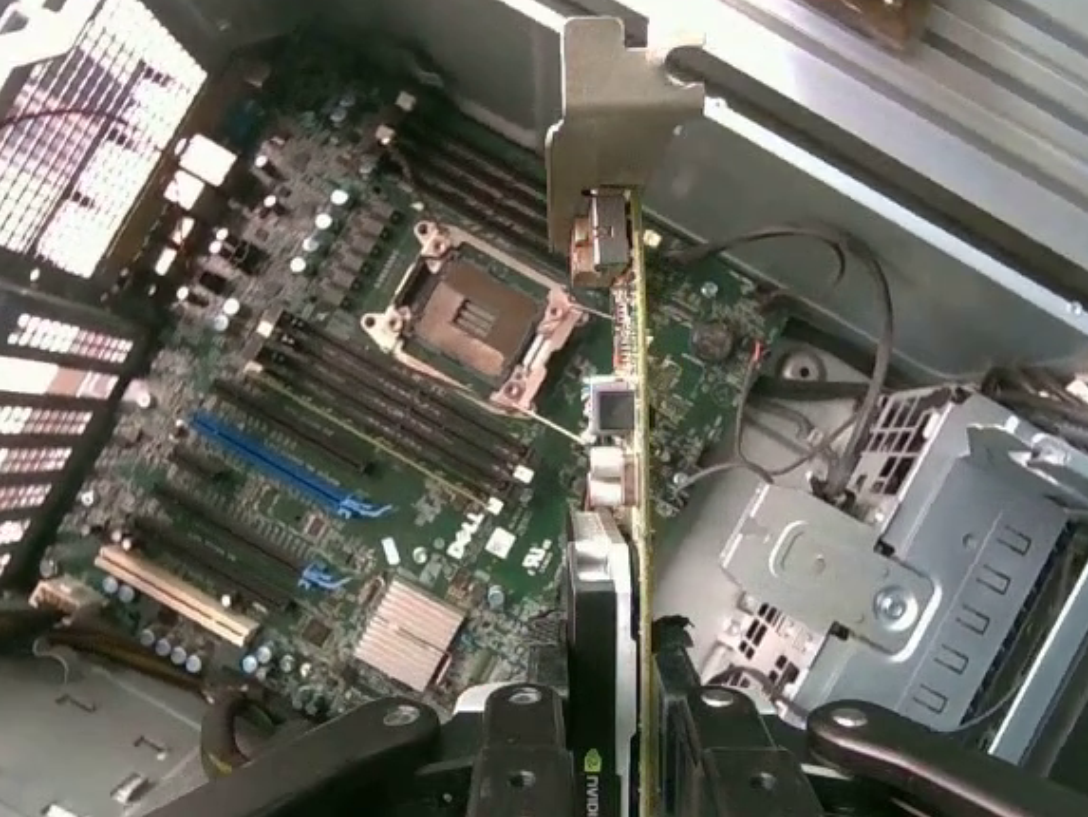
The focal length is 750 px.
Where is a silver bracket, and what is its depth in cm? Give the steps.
Location: (796, 553)
Edges: (739, 523), (921, 618)
Size in pixels = √((921 − 739)² + (618 − 523)²) = 205 px
True size ≈ 8.7 cm
Distance = focal length × true size / size in pixels = 750 × 8.7 / 205 = 31.8 cm
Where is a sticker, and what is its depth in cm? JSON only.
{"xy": [500, 544], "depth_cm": 38.8}
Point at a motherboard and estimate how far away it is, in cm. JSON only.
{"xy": [335, 483], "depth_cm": 38.7}
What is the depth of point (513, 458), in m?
0.385
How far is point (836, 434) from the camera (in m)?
0.377
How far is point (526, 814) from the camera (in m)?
0.076
